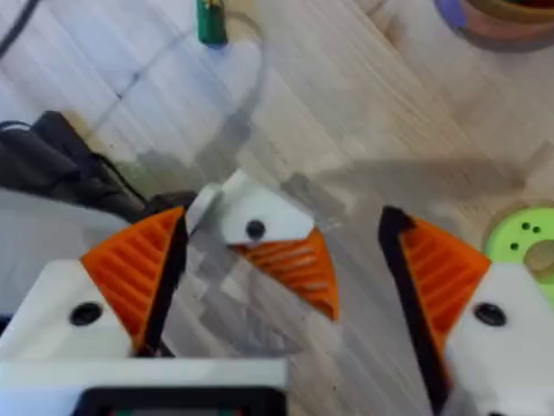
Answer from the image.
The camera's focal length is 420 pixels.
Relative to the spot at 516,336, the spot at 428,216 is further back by 11.1 inches.
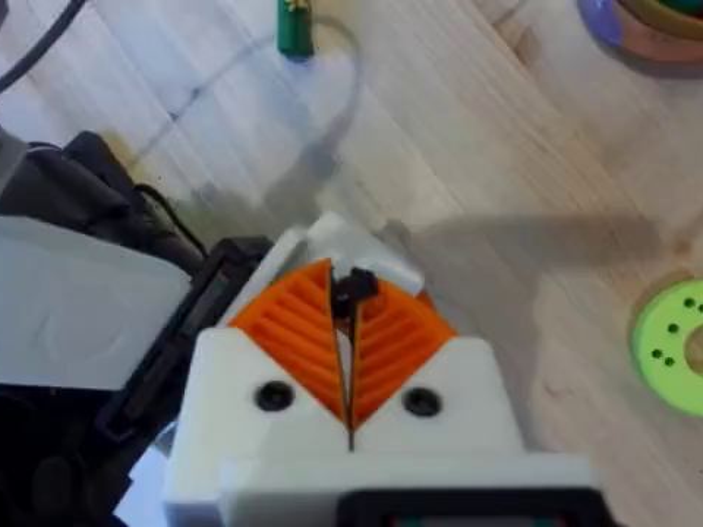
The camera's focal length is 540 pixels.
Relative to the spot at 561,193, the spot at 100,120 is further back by 2.5 inches.
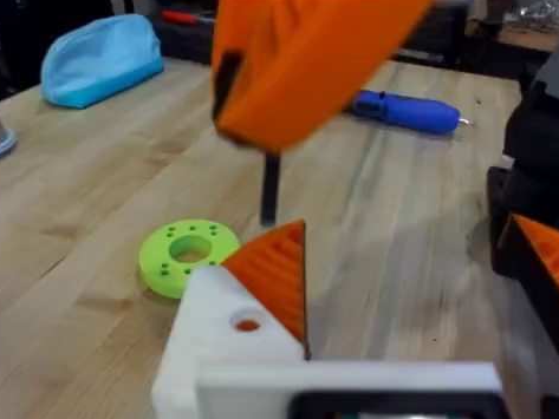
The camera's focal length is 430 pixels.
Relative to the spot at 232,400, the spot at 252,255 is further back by 2.2 inches.
